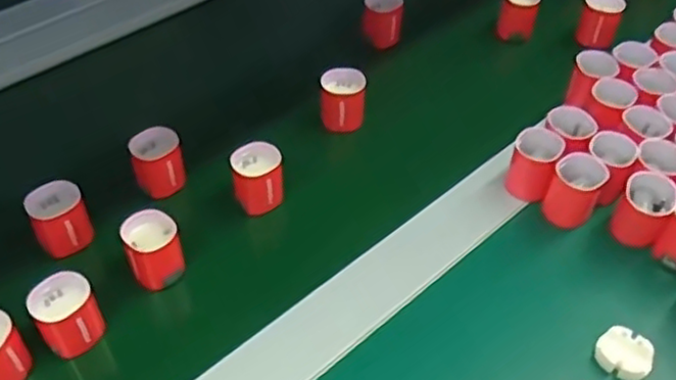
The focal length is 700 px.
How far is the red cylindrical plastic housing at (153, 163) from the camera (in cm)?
44.3
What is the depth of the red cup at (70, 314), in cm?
36.7
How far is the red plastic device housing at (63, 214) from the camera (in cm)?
41.2
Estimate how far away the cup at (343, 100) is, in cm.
49.3
